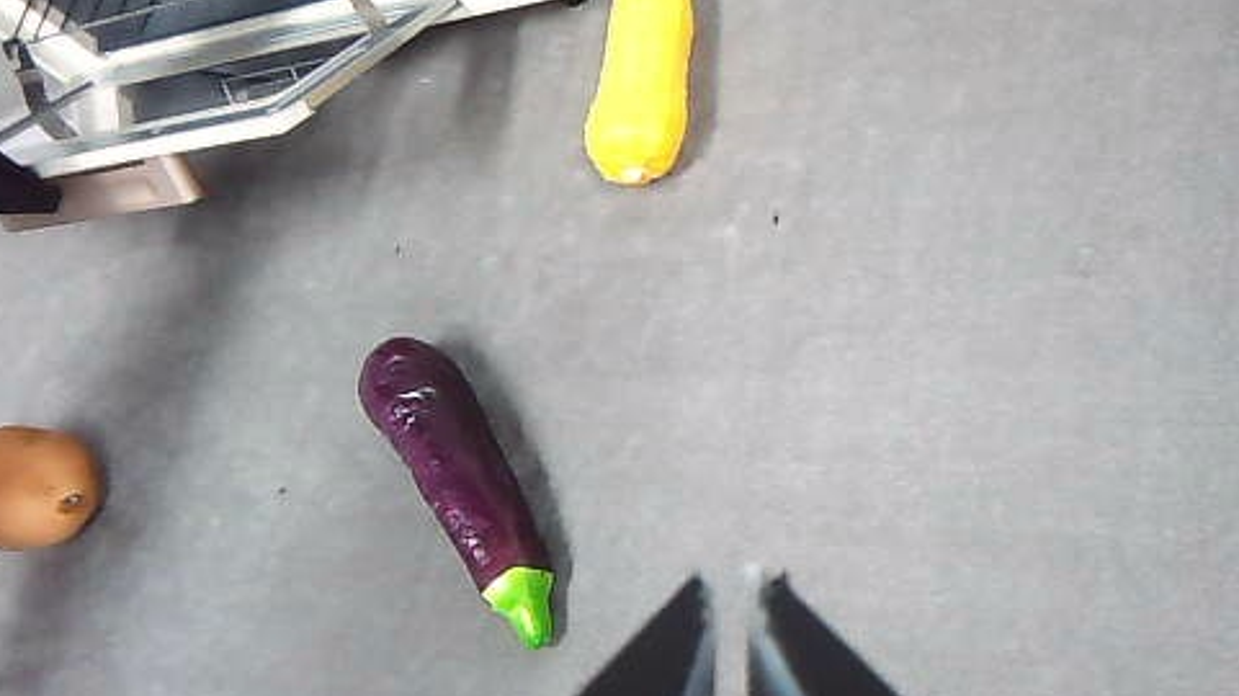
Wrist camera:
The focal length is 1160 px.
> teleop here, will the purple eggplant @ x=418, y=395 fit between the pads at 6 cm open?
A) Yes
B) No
A) Yes
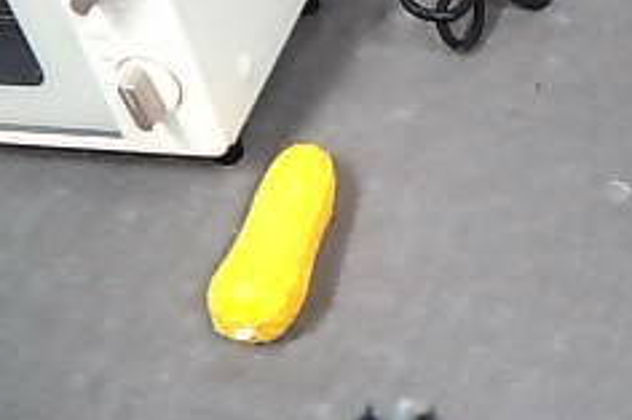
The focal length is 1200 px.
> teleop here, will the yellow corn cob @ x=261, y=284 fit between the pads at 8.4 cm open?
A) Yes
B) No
A) Yes
